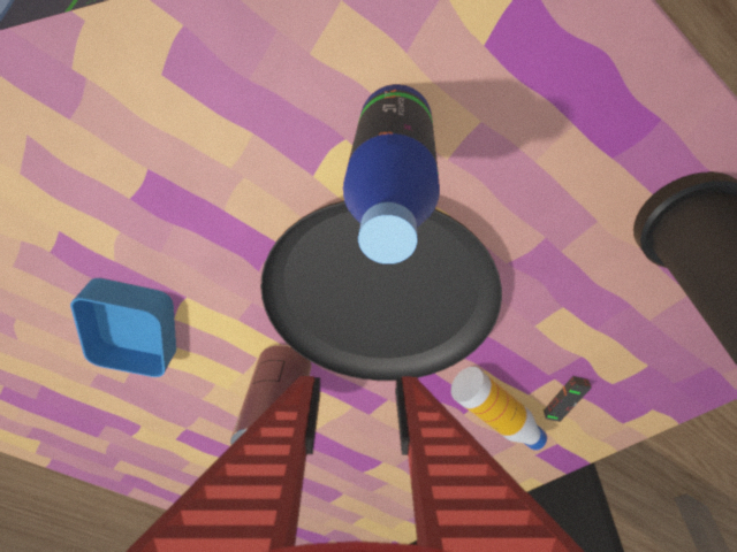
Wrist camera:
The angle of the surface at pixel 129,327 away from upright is 90 degrees.
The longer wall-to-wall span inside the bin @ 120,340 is 110 mm.
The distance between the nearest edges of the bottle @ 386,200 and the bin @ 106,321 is 292 mm.
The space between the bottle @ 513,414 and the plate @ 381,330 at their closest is 36 mm.
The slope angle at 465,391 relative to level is 90 degrees.
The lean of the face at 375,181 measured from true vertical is 26 degrees.
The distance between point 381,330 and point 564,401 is 248 mm.
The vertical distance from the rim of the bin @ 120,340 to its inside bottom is 33 mm.
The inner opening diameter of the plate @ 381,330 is 242 mm.
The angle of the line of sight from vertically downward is 39 degrees.
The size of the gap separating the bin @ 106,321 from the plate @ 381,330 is 116 mm.
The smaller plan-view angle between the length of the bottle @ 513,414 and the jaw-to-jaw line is 44 degrees.
